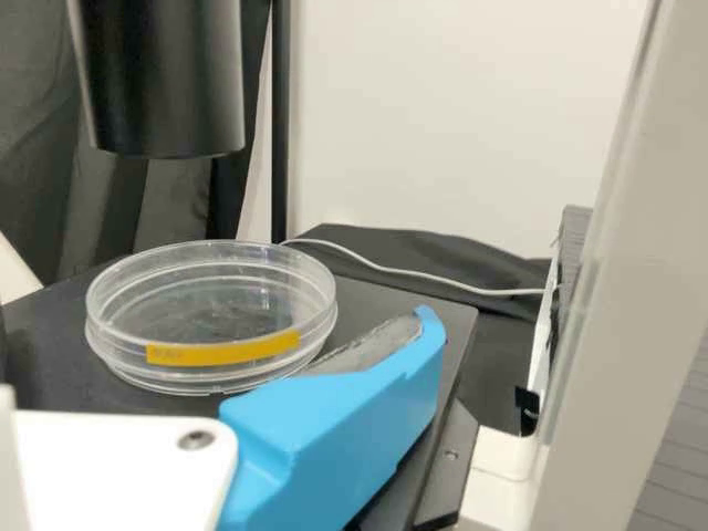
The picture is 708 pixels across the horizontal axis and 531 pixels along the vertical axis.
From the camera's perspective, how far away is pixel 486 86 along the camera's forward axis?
601 mm

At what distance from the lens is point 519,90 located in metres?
0.59

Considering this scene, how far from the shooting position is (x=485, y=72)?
0.59m
